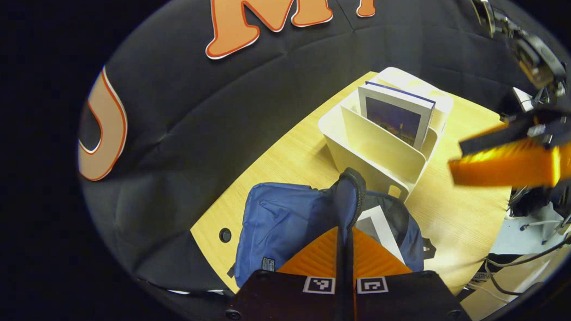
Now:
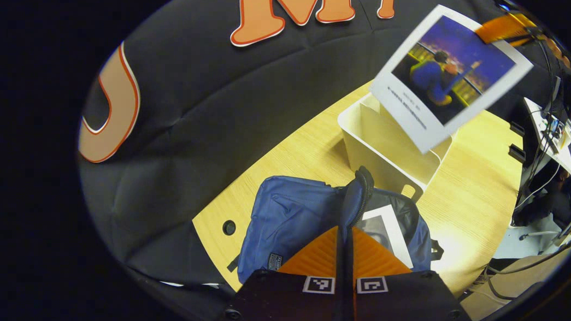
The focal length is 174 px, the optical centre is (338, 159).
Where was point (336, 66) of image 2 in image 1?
[317, 69]
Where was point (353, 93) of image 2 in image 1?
[337, 95]
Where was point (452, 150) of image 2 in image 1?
[439, 145]
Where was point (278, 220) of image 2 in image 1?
[268, 225]
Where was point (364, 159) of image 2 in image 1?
[349, 161]
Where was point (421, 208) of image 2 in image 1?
[410, 207]
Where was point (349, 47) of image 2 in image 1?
[329, 48]
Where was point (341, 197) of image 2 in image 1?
[329, 199]
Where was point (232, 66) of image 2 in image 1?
[210, 78]
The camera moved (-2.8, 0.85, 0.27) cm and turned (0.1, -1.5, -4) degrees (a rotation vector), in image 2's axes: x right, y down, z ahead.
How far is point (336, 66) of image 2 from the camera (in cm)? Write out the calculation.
Same point in image 1: (317, 69)
Lens distortion: too large to triangulate
Estimated depth ≈ 51.3 cm
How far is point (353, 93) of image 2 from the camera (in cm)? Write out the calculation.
Same point in image 1: (337, 95)
Lens distortion: too large to triangulate
Estimated depth ≈ 72.6 cm
